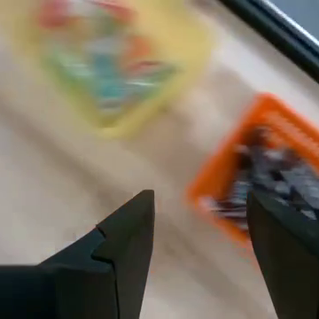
Operator: how much do we shift the wrist sideways to center the fingers on the yellow tub at column 112, row 61
A rough figure will do. Spell it out.
Robot: eight centimetres left
Operator: which way in the cam pic up or down so the jaws face the yellow tub at column 112, row 61
Robot: up
Operator: Should the jaws be shifted right to match up with the orange tub at column 300, row 192?
Robot: yep
